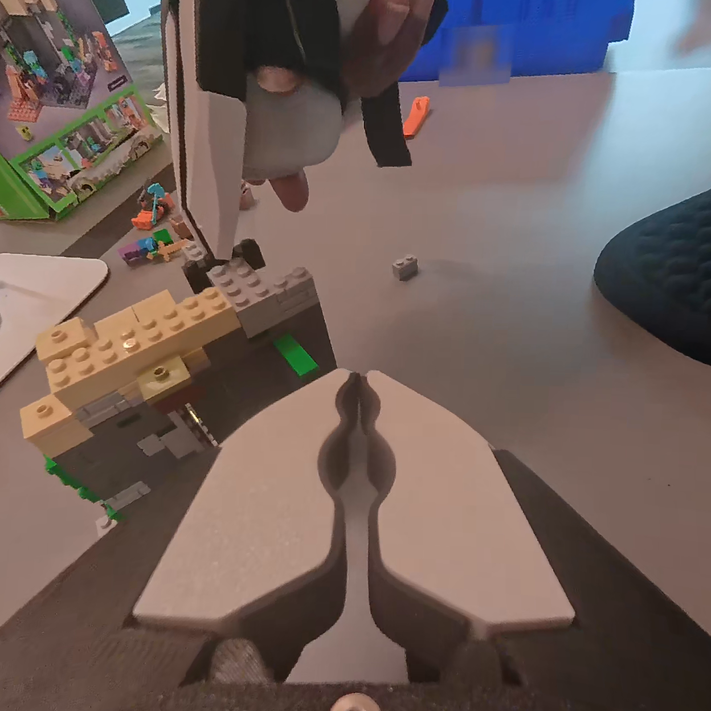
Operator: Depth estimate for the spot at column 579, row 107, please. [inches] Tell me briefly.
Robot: Roughly 18.4 in.
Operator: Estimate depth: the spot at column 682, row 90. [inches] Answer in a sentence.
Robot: The depth is 17.8 in.
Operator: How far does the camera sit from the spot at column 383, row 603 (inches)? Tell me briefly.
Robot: Around 2.7 in.
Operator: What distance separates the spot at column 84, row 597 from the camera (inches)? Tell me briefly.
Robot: 2.4 in, roughly.
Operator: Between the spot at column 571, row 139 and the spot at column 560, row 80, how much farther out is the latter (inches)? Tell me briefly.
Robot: Roughly 3.9 in farther from the camera.
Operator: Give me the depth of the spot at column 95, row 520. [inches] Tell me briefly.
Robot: About 8.8 in.
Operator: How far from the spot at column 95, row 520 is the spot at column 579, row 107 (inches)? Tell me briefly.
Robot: Around 20.7 in.
